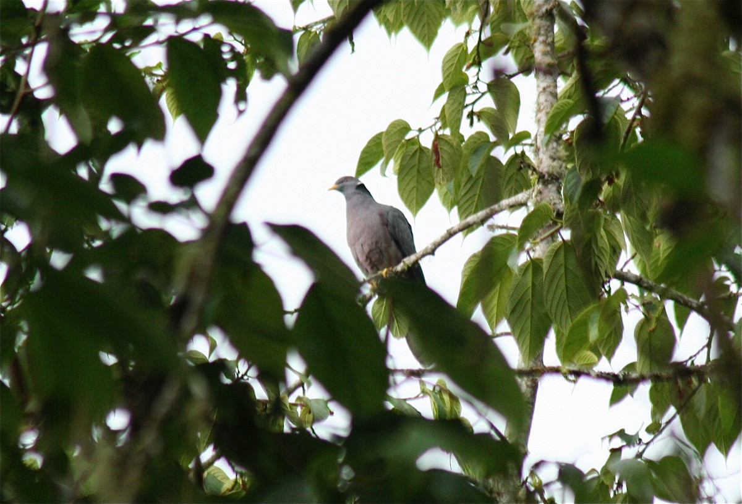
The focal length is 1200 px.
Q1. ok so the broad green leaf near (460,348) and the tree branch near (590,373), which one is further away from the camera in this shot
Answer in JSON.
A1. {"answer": "tree branch"}

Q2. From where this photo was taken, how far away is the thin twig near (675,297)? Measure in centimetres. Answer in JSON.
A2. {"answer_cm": 237.4}

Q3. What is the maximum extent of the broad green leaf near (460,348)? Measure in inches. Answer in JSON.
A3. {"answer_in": 7.9}

